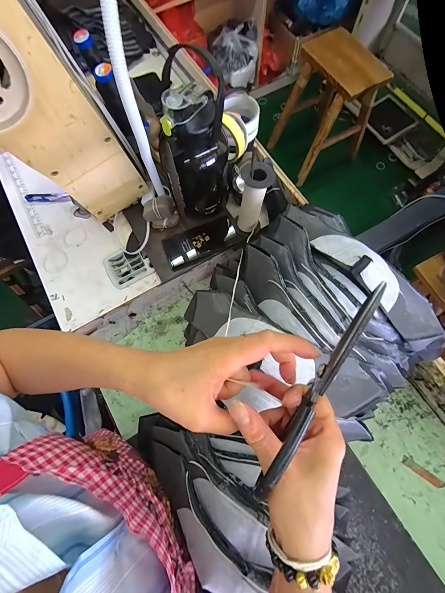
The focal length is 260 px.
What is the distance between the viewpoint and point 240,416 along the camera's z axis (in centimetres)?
20.8

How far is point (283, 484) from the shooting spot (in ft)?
0.62

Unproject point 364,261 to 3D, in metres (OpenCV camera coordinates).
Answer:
(0.203, -0.049, 0.376)

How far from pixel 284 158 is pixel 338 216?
1.56 meters

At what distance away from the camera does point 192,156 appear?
0.46m

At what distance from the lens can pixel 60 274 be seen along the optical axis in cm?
56.5

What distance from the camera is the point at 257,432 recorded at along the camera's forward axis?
0.20 metres

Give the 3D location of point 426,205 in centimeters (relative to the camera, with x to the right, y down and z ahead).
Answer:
(91.2, -40.6, 118.3)

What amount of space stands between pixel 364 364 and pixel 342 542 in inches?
8.75

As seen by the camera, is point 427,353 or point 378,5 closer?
point 427,353

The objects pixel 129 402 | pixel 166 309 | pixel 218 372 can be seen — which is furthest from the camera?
pixel 166 309

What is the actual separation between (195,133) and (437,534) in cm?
75.9

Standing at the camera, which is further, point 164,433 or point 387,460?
point 387,460

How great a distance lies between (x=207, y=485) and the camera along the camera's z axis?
36.3 centimetres

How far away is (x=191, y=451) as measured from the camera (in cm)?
38.4

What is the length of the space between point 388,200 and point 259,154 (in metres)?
1.34

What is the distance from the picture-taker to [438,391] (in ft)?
1.53

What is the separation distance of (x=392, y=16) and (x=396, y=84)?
36.4 centimetres

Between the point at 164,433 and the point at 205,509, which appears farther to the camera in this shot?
the point at 164,433

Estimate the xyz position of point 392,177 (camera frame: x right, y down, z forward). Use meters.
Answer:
(0.992, -0.695, 1.547)

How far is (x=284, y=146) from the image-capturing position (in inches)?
70.56

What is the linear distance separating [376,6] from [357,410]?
7.109 ft

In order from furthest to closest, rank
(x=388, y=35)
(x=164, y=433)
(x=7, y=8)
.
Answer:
1. (x=388, y=35)
2. (x=164, y=433)
3. (x=7, y=8)
